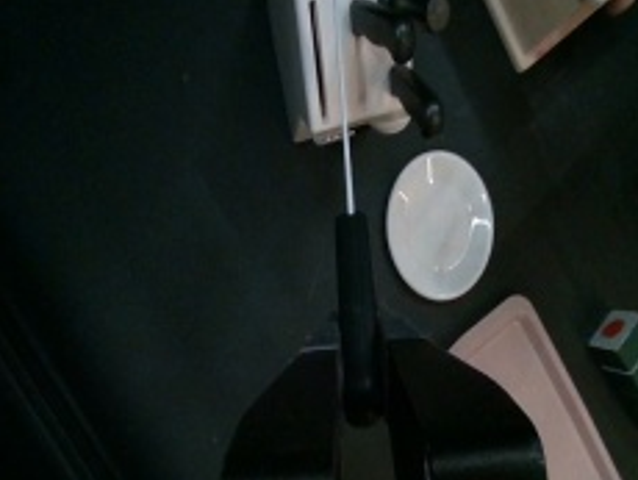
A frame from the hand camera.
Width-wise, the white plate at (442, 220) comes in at 9 centimetres.
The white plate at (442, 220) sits 37 centimetres from the camera.
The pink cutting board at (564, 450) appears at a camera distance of 39 centimetres.
